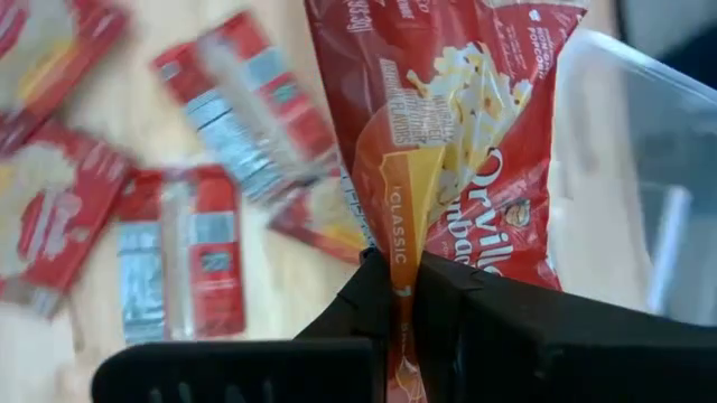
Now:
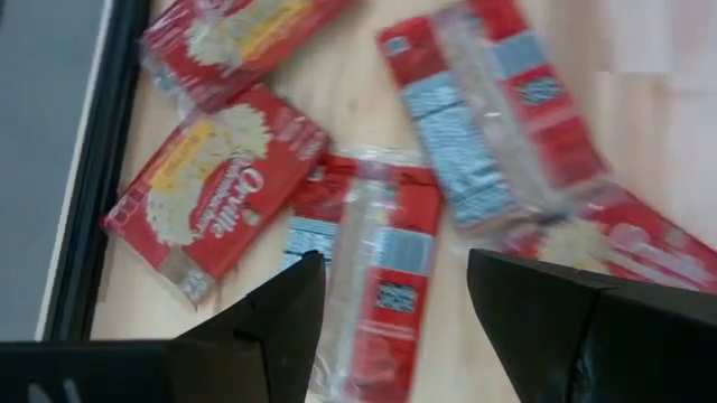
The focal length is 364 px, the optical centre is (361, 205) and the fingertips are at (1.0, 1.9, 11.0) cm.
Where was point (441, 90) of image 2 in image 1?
[214, 102]
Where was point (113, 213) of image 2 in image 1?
out of view
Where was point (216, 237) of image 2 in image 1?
[50, 260]
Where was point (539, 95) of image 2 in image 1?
[284, 97]
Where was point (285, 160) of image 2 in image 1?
[95, 183]
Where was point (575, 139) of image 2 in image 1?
[314, 124]
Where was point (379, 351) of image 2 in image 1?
[213, 301]
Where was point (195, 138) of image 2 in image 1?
out of view
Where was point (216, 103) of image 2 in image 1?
[10, 146]
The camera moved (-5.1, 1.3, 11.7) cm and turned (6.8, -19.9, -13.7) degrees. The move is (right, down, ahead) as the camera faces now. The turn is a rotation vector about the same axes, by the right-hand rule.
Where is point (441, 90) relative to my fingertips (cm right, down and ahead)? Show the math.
In image 1: (214, 102)
Lens distortion: small
With the camera's turn undone = (214, 102) rotated by (-6.8, 19.9, 13.7) degrees = (369, 138)
Shift in x = 369 - 441 = -72 px
Pixels from centre = 369 - 361 = 8 px
Depth = (focal length × move right - pixels from centre × move ahead) / shift = (364 × (-5.1) - 8 × 11.7) / (-72) = (-1856.4 - 93.6) / (-72) = -1950 / (-72) = 27.1 cm
Right of the camera = (x - centre x) × depth / focal length = (441 - 361) × 27.1 / 364 = 6.0 cm
Down from the camera = (y - centre y) × depth / focal length = (90 - 205) × 27.1 / 364 = -8.6 cm
Offset = (right, down, depth) - fingertips = (6.0, -8.6, 27.1) - (1.0, 1.9, 11.0) = (5.0, -10.5, 16.1) cm
Is that point where the fingertips would close? no
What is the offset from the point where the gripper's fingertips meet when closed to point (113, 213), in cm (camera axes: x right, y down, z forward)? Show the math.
In image 1: out of view, so can't triangulate
Depth ≈ 27.5 cm
Right of the camera ≈ -19.0 cm
Down from the camera ≈ 0.6 cm
Offset = (right, down, depth) - fingertips = (-19.0, 0.6, 27.5) - (1.0, 1.9, 11.0) = (-20.0, -1.3, 16.5) cm
Is that point where the fingertips would close? no
